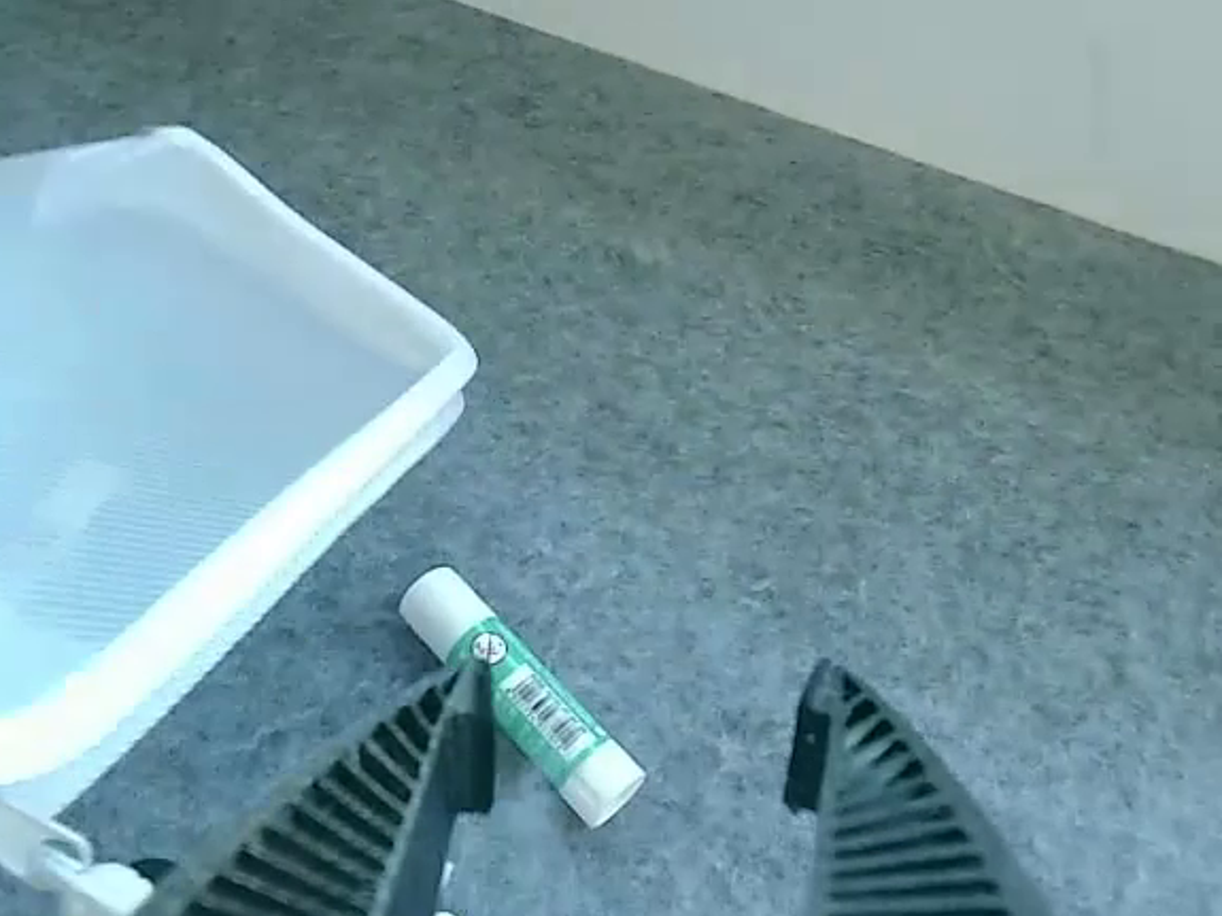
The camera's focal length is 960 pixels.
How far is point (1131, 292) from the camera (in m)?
0.399
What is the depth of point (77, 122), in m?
0.402
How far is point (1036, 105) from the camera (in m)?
0.405
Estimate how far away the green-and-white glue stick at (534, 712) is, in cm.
26.3
